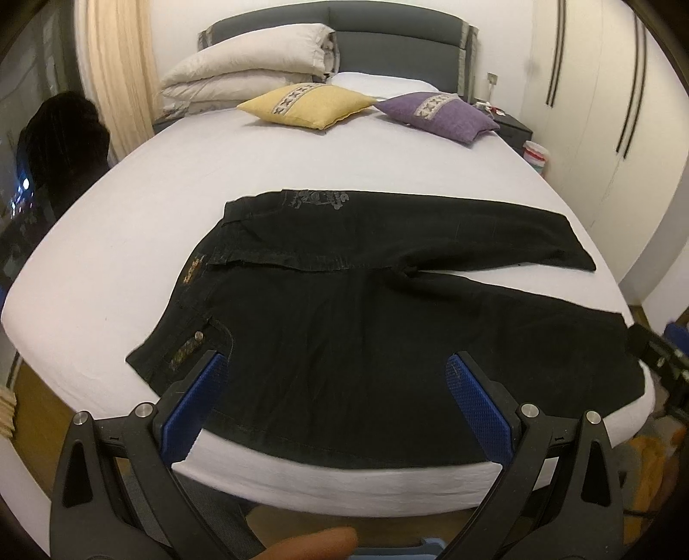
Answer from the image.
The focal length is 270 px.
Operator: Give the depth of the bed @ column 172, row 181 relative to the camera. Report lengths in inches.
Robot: About 24.4 in.
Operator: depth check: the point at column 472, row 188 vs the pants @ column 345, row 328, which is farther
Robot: The point at column 472, row 188.
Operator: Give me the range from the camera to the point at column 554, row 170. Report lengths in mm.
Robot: About 1272 mm.
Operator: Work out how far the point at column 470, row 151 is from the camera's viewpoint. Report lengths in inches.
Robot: About 28.4 in.
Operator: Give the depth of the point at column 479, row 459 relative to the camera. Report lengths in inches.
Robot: About 7.8 in.
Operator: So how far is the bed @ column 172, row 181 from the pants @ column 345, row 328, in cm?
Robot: About 67.0 cm.
